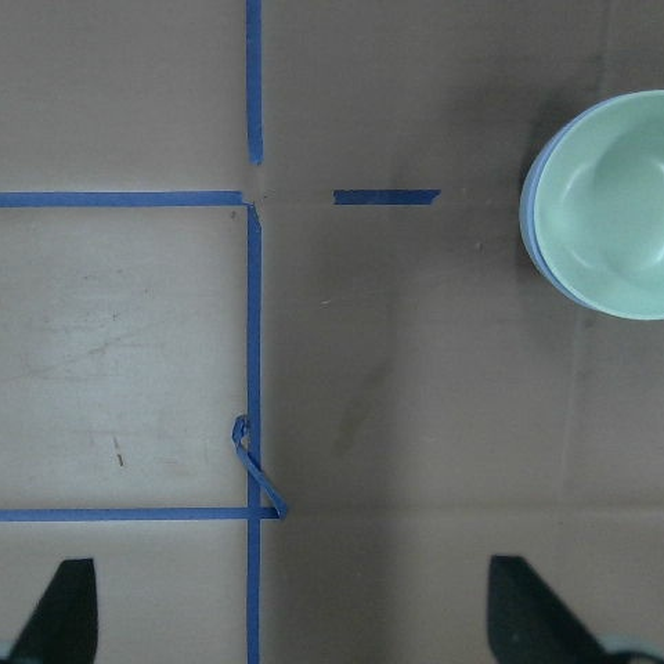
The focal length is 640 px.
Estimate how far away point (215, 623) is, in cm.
51.5
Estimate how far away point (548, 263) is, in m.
0.40
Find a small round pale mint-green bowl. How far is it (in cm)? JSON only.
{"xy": [603, 192], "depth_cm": 44.0}
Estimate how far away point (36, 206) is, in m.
0.45
